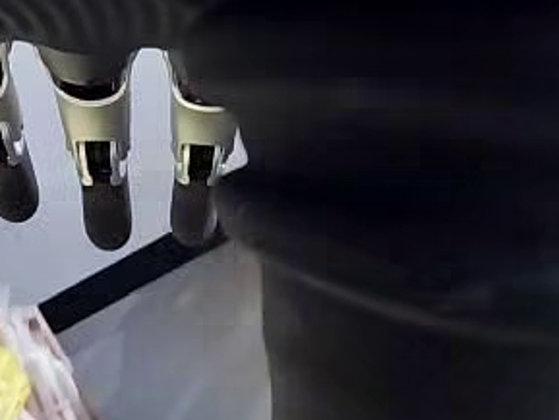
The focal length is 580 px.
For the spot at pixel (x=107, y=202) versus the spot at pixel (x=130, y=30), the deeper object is the spot at pixel (x=107, y=202).
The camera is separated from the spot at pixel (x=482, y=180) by two inches.
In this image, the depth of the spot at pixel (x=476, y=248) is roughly two inches.
